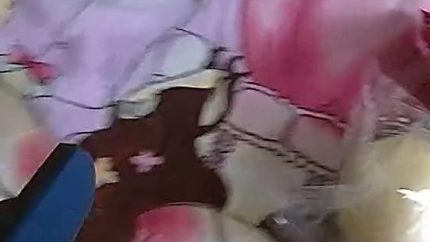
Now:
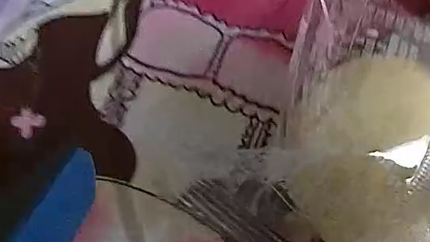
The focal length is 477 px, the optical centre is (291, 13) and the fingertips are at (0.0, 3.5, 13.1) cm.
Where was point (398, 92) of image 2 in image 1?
[415, 156]
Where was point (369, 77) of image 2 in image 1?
[397, 146]
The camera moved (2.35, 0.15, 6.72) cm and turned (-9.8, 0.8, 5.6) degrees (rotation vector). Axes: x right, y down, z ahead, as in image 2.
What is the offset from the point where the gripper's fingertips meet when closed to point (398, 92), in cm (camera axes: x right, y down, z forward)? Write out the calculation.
Same point in image 1: (415, 156)
Lens distortion: too large to triangulate
Depth ≈ 11.1 cm
Right of the camera = (x − centre x) × depth ÷ focal length = (398 − 291) × 11.1 ÷ 477 = 2.5 cm
Down from the camera = (y − centre y) × depth ÷ focal length = (92 − 13) × 11.1 ÷ 477 = 1.8 cm
Offset = (right, down, depth) − fingertips = (2.5, 1.8, 11.1) − (0.0, 3.5, 13.1) = (2.5, -1.7, -2.0) cm
Between the fingers? no
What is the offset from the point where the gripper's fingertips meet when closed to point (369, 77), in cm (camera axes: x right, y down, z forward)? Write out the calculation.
Same point in image 1: (397, 146)
Lens distortion: too large to triangulate
Depth ≈ 11.5 cm
Right of the camera = (x − centre x) × depth ÷ focal length = (369 − 291) × 11.5 ÷ 477 = 1.9 cm
Down from the camera = (y − centre y) × depth ÷ focal length = (77 − 13) × 11.5 ÷ 477 = 1.5 cm
Offset = (right, down, depth) − fingertips = (1.9, 1.5, 11.5) − (0.0, 3.5, 13.1) = (1.9, -2.0, -1.6) cm
Between the fingers? no
